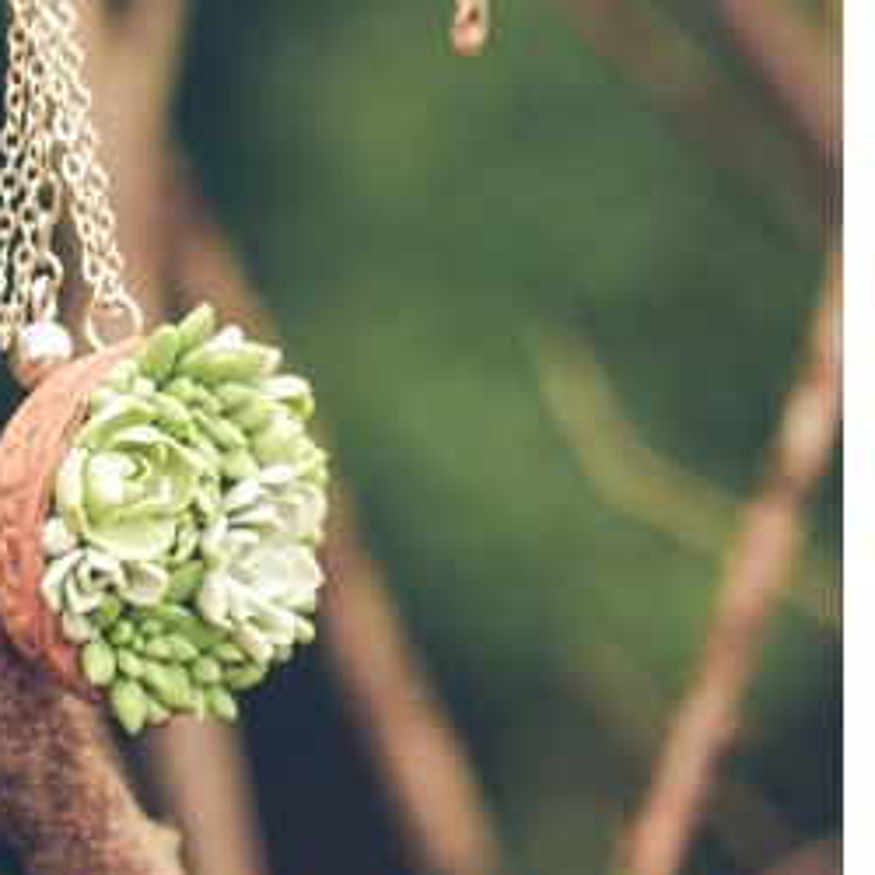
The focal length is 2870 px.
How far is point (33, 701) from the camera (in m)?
0.226
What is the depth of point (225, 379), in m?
0.223
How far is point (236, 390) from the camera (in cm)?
22.2
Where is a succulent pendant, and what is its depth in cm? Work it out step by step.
Location: (159, 523)
Endpoints: (124, 726), (204, 306)
Span in the image = sqrt((204 - 124)**2 + (726 - 306)**2) = 428 px
Physical span ~ 3.2 cm
Depth = focal length * physical span / span in the image = 2870 * 3.2 / 428 = 21.5 cm
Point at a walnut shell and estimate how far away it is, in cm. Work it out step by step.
Location: (33, 512)
Endpoints: (26, 659), (54, 372)
Span in the image = sqrt((54 - 26)**2 + (659 - 372)**2) = 288 px
Physical span ~ 2.2 cm
Depth = focal length * physical span / span in the image = 2870 * 2.2 / 288 = 21.9 cm
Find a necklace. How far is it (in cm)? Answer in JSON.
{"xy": [113, 425], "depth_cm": 21.5}
